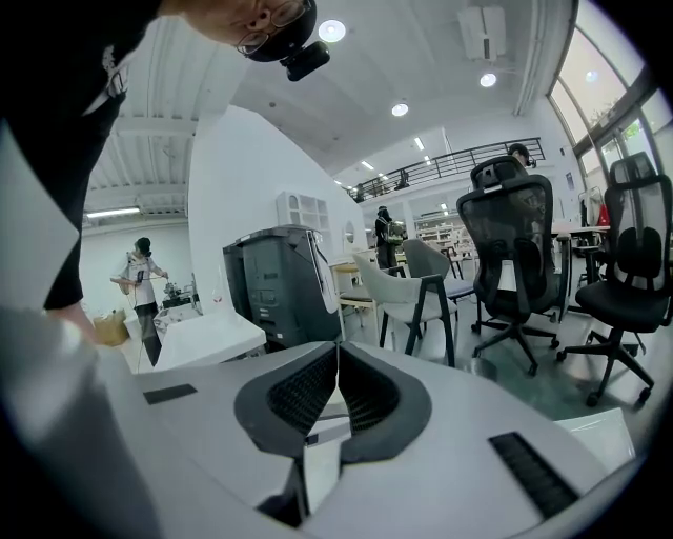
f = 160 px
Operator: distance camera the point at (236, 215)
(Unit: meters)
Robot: Depth: 1.93 meters.
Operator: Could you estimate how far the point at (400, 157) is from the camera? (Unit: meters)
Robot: I'd estimate 5.30 meters.
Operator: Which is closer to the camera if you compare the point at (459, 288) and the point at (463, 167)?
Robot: It looks like the point at (459, 288) is nearer.
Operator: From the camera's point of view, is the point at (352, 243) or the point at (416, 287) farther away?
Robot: The point at (352, 243), I'd say.
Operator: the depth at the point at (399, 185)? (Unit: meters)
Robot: The camera is 5.45 meters from the point at (399, 185).
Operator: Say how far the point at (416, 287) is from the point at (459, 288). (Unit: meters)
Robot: Approximately 0.61 meters.
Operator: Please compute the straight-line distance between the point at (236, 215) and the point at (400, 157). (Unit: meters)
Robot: I get 6.24 meters.
